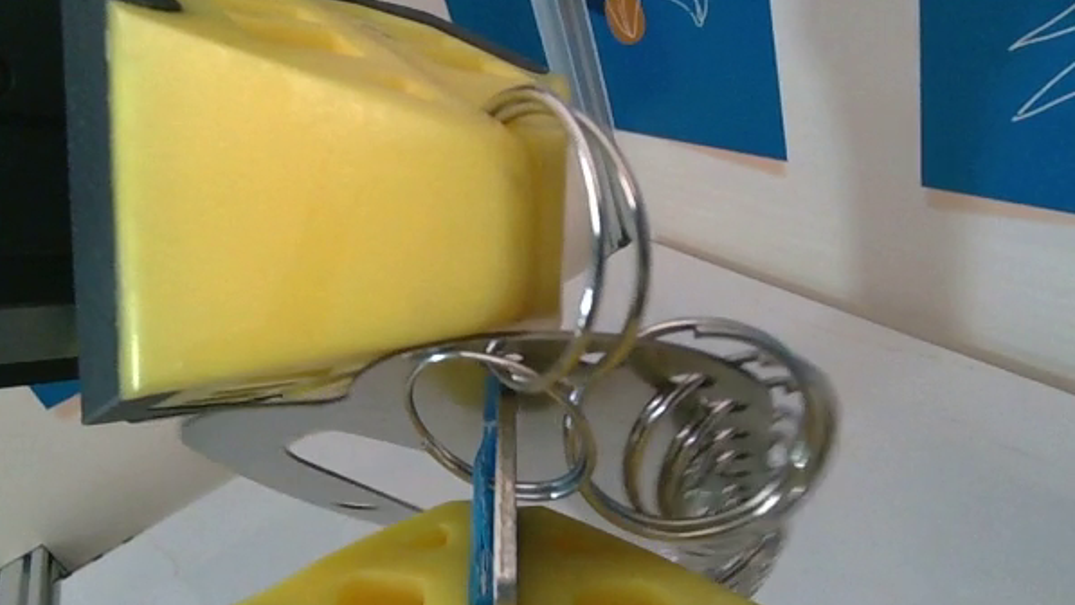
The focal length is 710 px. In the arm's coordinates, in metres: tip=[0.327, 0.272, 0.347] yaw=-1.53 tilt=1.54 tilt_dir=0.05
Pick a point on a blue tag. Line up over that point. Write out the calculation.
Blue tag: at (481, 591)
Where the gripper would land: (505, 542)
Error right in the image ~ 0.002 m
Error up in the image ~ -0.021 m
Image right, in the arm's axes = (cos(yaw), sin(yaw)) = (cos(-1.53), sin(-1.53)) = (0.041, -0.999)
Image up, in the arm's axes = (-sin(yaw), cos(yaw)) = (0.999, 0.041)
Move = error right * image right + error up * image up = 0.002 * (0.041, -0.999) + (-0.021) * (0.999, 0.041) = (-0.021, -0.003) m
Target = tip + move = (0.327, 0.272) + (-0.021, -0.003) = (0.306, 0.269) m
Length of the move = sqrt((-0.021)**2 + (-0.003)**2) = 0.021 m
Lined up before the move (within 0.02 m)? 0.021 >= 0.02, so no
